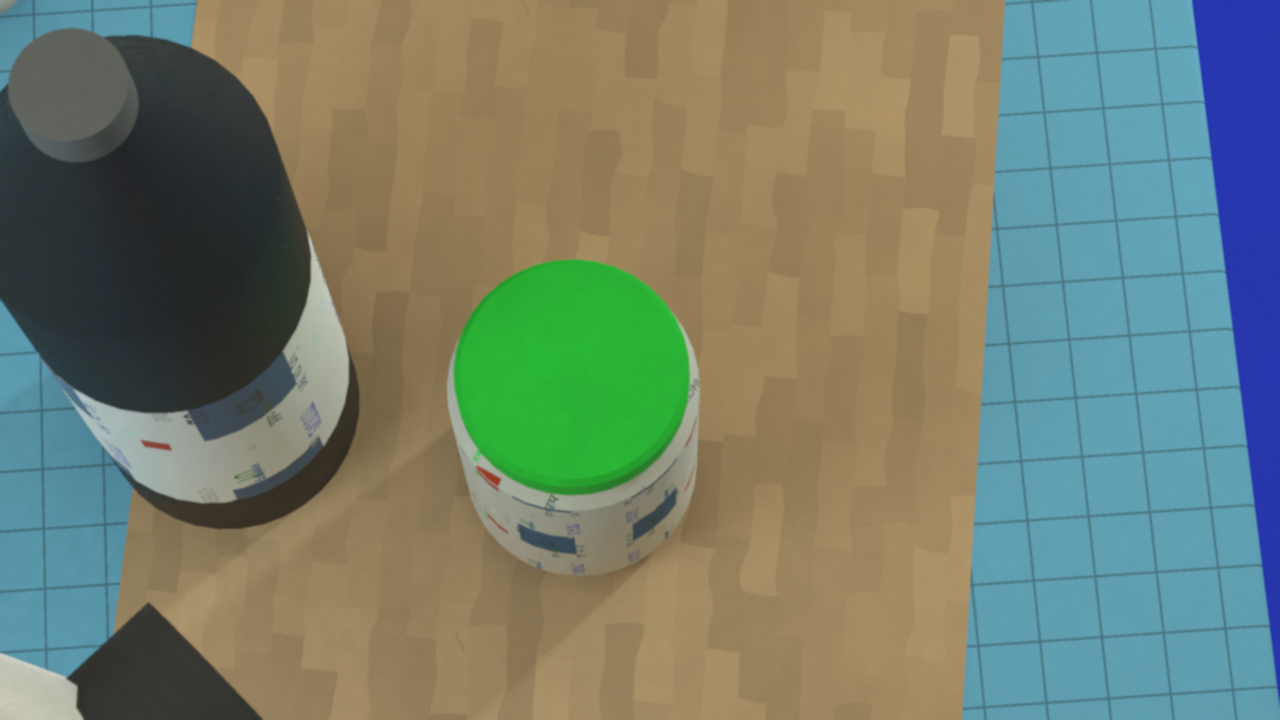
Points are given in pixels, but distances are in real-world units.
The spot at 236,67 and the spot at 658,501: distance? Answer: 0.240m.
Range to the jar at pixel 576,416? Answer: 0.964m.
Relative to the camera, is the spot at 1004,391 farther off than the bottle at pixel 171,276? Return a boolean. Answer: True
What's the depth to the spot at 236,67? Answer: 1.128m.
